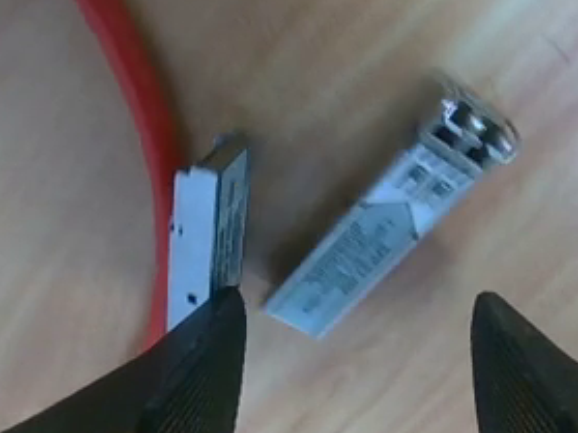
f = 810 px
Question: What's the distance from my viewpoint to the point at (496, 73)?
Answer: It's about 5 in away.

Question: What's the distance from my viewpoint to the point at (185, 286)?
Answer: It's about 5 in away.

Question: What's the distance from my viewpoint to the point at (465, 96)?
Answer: It's about 5 in away.

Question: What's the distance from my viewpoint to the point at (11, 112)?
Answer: It's about 5 in away.

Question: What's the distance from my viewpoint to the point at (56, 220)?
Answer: It's about 6 in away.

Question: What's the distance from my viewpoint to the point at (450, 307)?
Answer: It's about 6 in away.

